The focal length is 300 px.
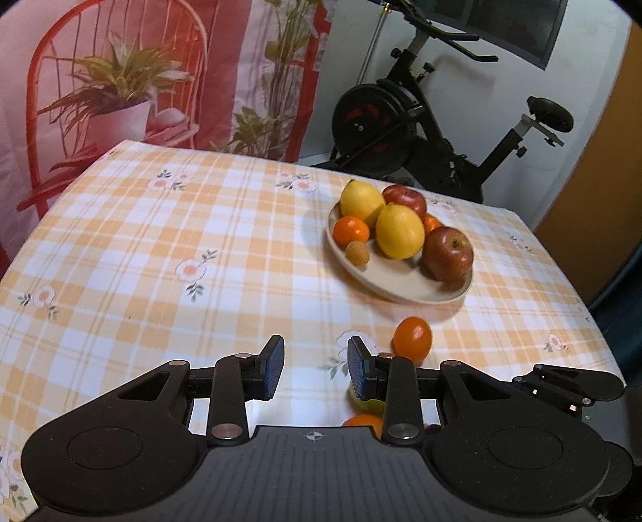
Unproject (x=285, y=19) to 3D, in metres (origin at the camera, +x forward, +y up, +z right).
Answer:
(0.597, 0.688, -0.079)

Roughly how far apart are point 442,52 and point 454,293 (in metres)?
1.458

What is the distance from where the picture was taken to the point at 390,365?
10.6 centimetres

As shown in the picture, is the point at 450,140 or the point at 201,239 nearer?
the point at 201,239

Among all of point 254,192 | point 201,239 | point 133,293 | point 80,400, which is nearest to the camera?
point 80,400

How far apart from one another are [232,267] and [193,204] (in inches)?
4.77

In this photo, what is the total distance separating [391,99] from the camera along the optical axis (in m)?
1.153

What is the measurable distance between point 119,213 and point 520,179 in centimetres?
154.2

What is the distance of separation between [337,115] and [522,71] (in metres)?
0.985

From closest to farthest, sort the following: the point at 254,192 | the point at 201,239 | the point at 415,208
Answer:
the point at 201,239 → the point at 415,208 → the point at 254,192

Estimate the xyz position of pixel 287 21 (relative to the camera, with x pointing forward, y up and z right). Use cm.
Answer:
(61.3, 69.3, -7.3)

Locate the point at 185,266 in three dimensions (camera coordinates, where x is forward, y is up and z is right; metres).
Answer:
(0.285, 0.006, -0.130)

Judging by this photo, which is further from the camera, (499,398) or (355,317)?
(355,317)

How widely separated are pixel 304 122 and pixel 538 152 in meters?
1.080

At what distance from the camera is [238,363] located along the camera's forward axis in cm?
10.0

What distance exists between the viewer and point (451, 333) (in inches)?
11.72

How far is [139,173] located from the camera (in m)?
0.381

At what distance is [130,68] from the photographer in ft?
1.251

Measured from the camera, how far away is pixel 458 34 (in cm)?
69.8

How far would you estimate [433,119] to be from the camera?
1112mm

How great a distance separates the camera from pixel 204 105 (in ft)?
2.000

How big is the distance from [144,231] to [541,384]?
40.5 centimetres

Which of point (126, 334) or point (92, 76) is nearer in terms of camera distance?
point (126, 334)
